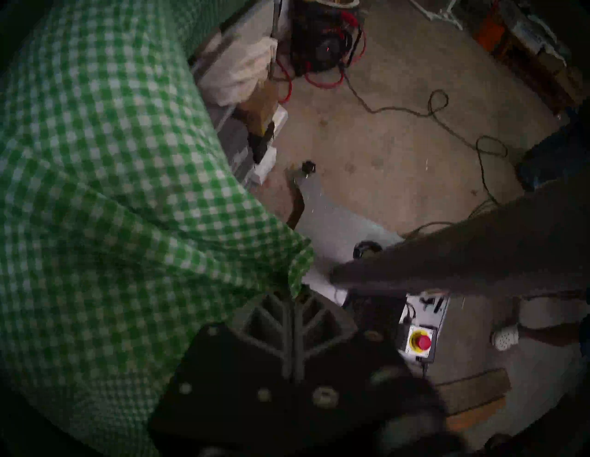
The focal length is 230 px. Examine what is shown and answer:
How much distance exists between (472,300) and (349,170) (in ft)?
3.014

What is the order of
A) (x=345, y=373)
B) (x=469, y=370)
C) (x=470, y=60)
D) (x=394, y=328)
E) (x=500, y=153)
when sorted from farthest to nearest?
1. (x=470, y=60)
2. (x=500, y=153)
3. (x=469, y=370)
4. (x=394, y=328)
5. (x=345, y=373)

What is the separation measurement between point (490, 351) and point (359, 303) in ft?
3.009

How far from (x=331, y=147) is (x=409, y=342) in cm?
85.5

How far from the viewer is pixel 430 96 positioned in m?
1.142

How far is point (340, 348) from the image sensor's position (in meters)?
0.072

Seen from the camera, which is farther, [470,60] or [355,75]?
[470,60]

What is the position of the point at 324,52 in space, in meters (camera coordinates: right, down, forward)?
(0.154, -0.870, 1.022)

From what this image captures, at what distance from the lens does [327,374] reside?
0.202 ft

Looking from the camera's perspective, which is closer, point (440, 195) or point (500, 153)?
point (440, 195)

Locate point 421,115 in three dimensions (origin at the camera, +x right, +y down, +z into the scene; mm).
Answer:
(691, -605, 1116)

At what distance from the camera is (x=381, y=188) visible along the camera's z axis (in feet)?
3.371

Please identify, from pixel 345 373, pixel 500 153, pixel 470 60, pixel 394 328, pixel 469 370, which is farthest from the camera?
pixel 470 60

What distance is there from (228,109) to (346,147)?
69.4 cm

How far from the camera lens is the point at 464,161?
108.2 centimetres

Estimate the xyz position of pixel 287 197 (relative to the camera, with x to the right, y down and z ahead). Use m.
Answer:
(-0.025, -0.131, 1.000)

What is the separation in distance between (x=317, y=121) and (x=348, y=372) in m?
1.162

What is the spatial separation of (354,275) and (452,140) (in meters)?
1.018

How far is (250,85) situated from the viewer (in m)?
0.485

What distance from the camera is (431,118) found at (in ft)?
3.662

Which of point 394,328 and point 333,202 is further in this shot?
point 333,202

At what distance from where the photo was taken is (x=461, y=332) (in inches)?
39.21

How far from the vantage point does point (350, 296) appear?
87.6 cm
